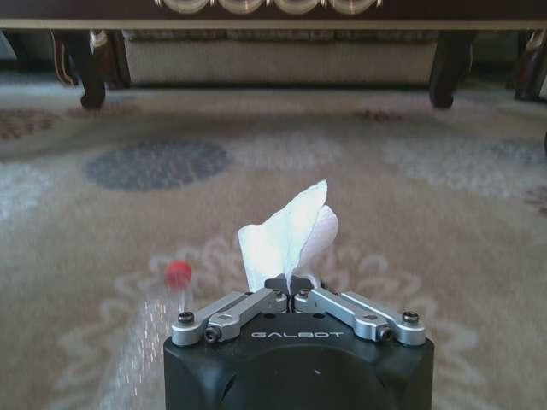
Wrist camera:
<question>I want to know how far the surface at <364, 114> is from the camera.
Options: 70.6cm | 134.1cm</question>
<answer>134.1cm</answer>
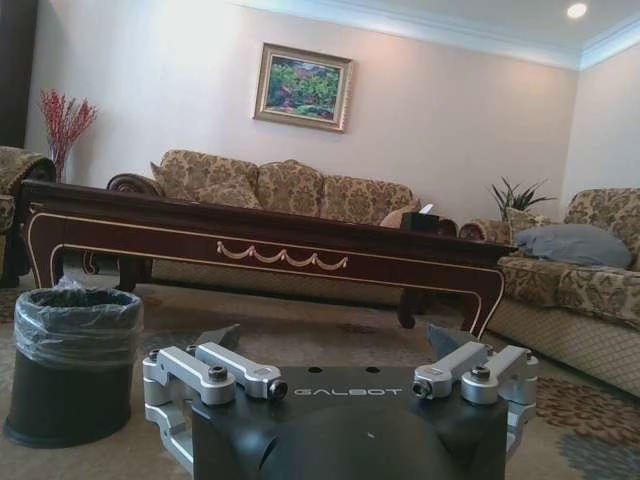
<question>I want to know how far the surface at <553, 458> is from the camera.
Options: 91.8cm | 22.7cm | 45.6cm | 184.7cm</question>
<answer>91.8cm</answer>
